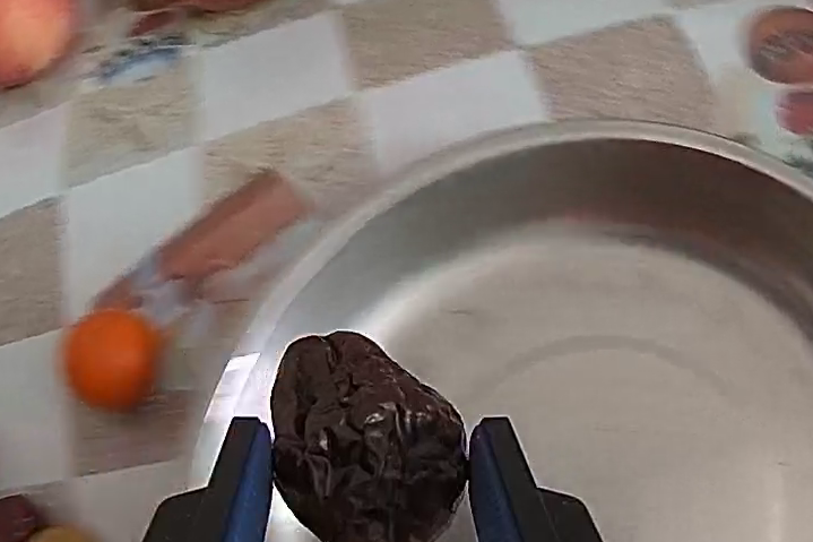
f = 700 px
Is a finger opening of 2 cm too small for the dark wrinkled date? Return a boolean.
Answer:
True
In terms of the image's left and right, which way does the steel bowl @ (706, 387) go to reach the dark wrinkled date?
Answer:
Left.
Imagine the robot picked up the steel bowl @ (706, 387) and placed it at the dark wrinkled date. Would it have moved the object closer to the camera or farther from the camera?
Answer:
Closer.
